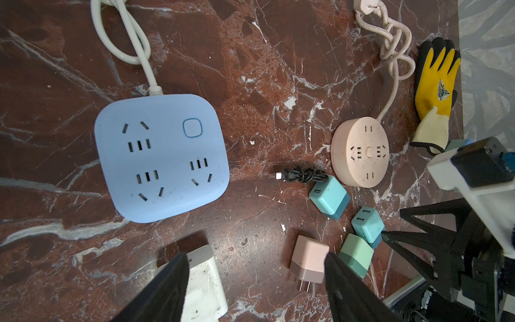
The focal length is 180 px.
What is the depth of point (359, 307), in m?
0.06
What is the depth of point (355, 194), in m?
0.30
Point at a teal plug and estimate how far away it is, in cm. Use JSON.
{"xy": [330, 197], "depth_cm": 24.1}
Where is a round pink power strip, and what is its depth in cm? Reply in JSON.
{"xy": [360, 151], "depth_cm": 26.4}
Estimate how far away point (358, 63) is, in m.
0.31
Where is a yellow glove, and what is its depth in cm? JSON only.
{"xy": [438, 56], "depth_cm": 37.7}
